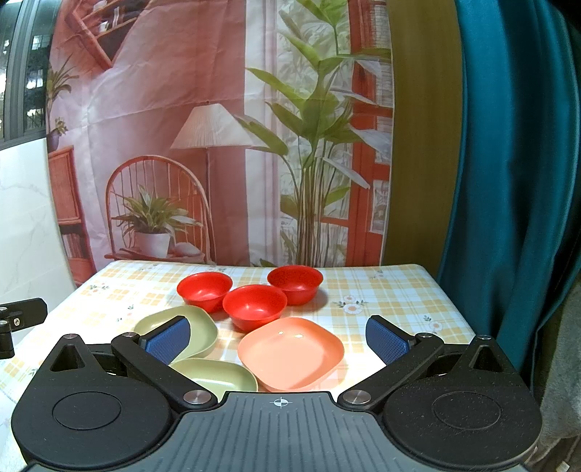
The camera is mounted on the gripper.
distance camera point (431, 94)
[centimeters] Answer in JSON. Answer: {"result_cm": 56.1}
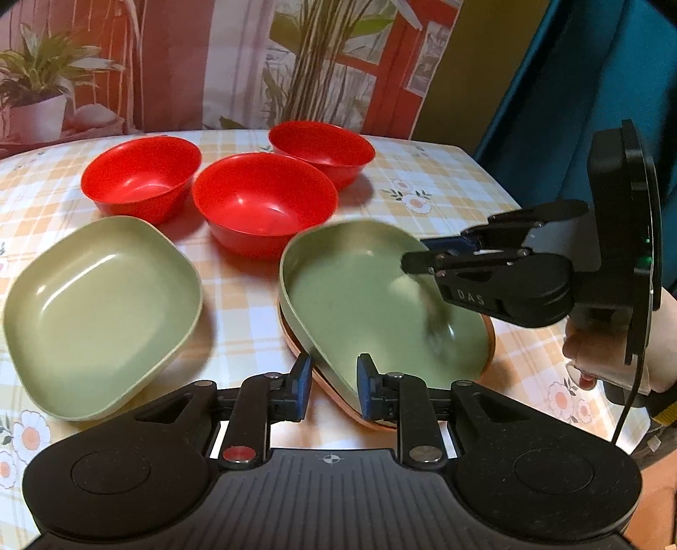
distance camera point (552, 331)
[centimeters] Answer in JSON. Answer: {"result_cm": 27.3}
